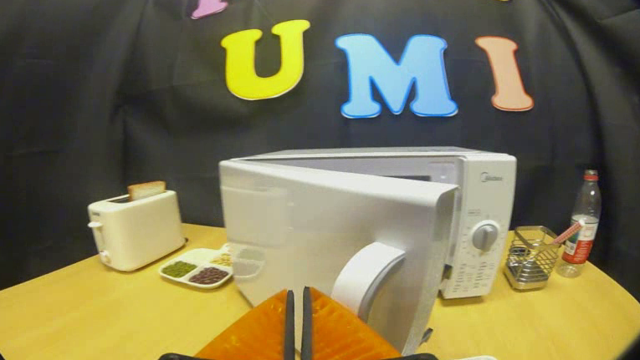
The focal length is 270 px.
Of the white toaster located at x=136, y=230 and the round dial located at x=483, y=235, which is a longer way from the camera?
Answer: white toaster
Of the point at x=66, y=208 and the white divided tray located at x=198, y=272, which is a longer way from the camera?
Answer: point at x=66, y=208
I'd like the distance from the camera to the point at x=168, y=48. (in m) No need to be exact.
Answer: 0.81
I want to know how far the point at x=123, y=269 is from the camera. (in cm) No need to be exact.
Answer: 42
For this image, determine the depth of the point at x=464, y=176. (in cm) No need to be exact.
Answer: 29
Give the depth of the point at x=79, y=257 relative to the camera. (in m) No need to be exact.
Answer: 0.62
